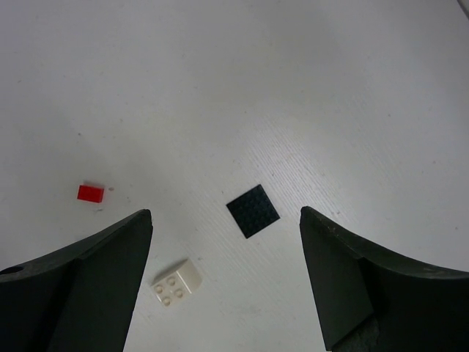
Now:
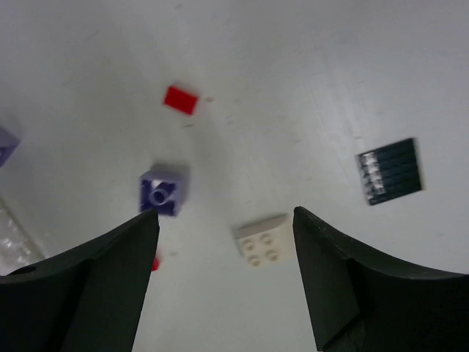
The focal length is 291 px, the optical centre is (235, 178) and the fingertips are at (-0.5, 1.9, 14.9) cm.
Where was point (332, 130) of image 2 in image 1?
[203, 192]
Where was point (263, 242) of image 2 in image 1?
[169, 284]
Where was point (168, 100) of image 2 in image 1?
[80, 195]
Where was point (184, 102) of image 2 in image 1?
[93, 194]
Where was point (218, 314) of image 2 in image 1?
out of view
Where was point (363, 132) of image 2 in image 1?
[225, 187]
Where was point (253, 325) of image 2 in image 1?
out of view
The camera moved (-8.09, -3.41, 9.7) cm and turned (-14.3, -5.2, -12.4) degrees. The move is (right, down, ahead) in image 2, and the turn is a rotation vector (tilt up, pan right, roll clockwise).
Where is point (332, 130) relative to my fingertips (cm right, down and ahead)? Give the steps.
In image 1: (203, 192)
Lens distortion: small
Without the rotation = (203, 192) rotated by (14.3, 5.2, 12.4) degrees = (235, 115)
Parallax in x = 235 - 332 = -97 px
Pixels from centre = 235 - 235 = 0 px
Depth = (focal length × move right - pixels from centre × move ahead) / parallax = (291 × (-8.09) - 0 × 9.7) / (-97) = (-2354.19 - 0) / (-97) = -2354.19 / (-97) = 24.3 cm
Right of the camera = (x - centre x) × depth / focal length = (332 - 235) × 24.3 / 291 = 8.1 cm
Down from the camera = (y - centre y) × depth / focal length = (130 - 178) × 24.3 / 291 = -4.0 cm
Offset = (right, down, depth) - fingertips = (8.1, -4.0, 24.3) - (-0.5, 1.9, 14.9) = (8.6, -5.9, 9.4) cm
Between the fingers? no
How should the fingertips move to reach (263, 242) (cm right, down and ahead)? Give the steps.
In image 1: (169, 284)
Lens distortion: small
Without the rotation = (169, 284) rotated by (14.3, 5.2, 12.4) degrees = (187, 194)
Parallax in x = 187 - 263 = -76 px
Pixels from centre = 187 - 235 = -48 px
Depth = (focal length × move right - pixels from centre × move ahead) / parallax = (291 × (-8.09) - (-48) × 9.7) / (-76) = (-2354.19 - (-465.6)) / (-76) = -1888.59 / (-76) = 24.8 cm
Right of the camera = (x - centre x) × depth / focal length = (263 - 235) × 24.8 / 291 = 2.4 cm
Down from the camera = (y - centre y) × depth / focal length = (242 - 178) × 24.8 / 291 = 5.5 cm
Offset = (right, down, depth) - fingertips = (2.4, 5.5, 24.8) - (-0.5, 1.9, 14.9) = (2.9, 3.6, 9.9) cm
Between the fingers? no
